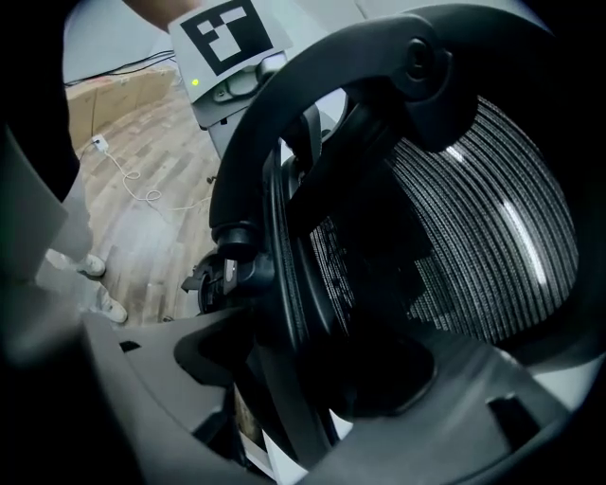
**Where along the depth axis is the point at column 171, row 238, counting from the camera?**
78.8 centimetres

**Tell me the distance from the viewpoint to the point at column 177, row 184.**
93.4 centimetres

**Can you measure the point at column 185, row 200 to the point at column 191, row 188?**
14.8 centimetres

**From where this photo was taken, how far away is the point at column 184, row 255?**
82.5 centimetres

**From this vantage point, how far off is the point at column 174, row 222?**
83.9 centimetres

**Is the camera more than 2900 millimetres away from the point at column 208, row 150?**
no

